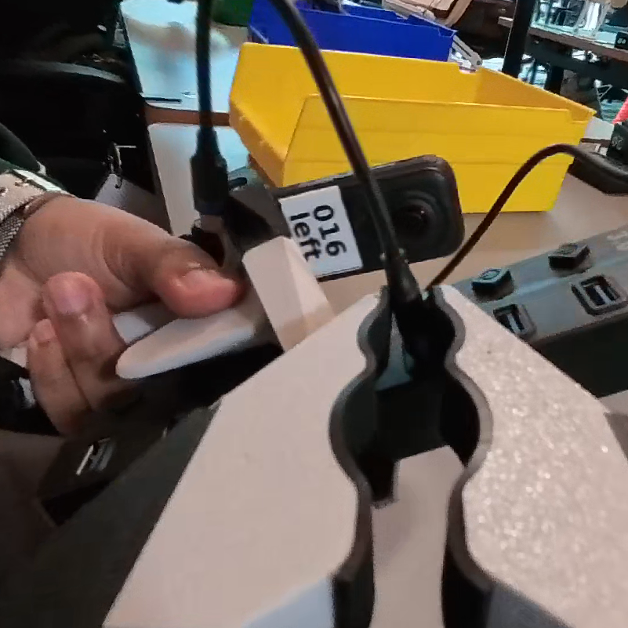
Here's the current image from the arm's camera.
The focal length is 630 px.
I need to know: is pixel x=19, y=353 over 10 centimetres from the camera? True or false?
True
